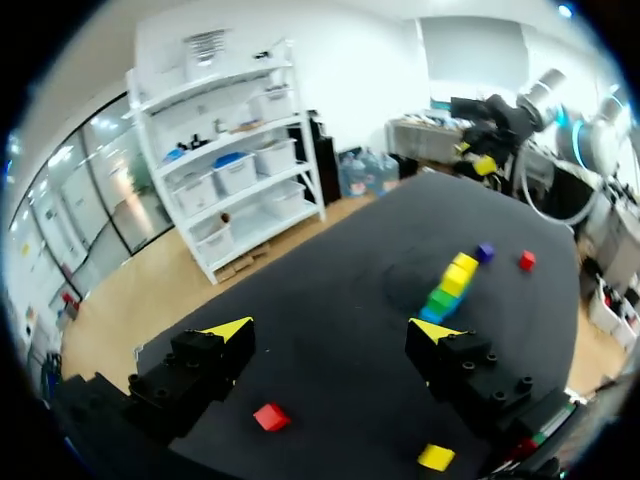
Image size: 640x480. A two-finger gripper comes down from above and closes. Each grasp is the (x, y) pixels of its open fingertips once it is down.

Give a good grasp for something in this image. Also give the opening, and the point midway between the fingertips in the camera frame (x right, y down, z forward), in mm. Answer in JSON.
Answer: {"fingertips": [[471, 258], [495, 255]], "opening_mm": 72, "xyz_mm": [341, 27, 374]}

